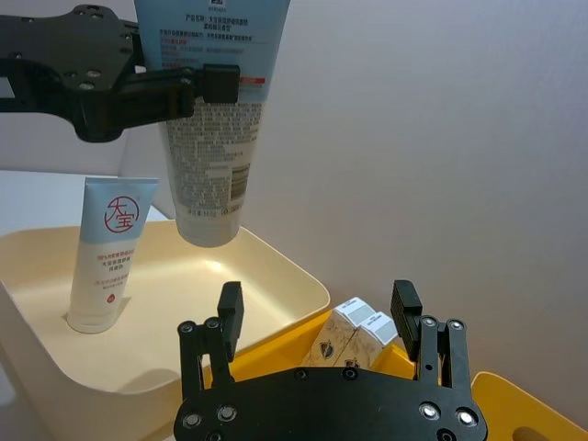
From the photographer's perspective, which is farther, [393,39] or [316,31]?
[316,31]

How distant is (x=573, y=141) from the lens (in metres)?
0.35

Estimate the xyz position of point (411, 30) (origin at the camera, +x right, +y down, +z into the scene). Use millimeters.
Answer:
(140, -229, 432)

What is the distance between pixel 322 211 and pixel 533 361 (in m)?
0.30

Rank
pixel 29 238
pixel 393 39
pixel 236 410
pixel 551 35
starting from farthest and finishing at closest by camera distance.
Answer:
pixel 393 39 > pixel 29 238 > pixel 551 35 > pixel 236 410

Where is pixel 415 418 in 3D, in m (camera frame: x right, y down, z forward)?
(0.036, 0.059, 0.106)

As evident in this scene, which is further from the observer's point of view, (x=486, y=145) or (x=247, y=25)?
(x=486, y=145)

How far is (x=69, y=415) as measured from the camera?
0.846ft

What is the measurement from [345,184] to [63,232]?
0.35 metres

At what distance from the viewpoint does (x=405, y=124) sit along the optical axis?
443mm

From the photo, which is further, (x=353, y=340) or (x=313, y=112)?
(x=313, y=112)

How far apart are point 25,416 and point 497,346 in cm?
45.5

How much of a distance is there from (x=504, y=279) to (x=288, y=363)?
25.8 centimetres

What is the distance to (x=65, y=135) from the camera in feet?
2.28

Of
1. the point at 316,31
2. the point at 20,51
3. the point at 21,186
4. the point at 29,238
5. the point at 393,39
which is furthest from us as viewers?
the point at 21,186

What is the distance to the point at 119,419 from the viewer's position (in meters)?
0.26

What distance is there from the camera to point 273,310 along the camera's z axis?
0.55m

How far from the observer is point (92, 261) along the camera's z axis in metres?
0.35

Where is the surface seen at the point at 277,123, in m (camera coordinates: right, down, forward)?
(-0.027, -0.149, 0.556)

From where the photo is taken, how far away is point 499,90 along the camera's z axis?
0.38 meters

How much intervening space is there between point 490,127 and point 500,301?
19.2cm

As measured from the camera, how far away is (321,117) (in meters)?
0.51

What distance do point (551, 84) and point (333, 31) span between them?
27.3cm
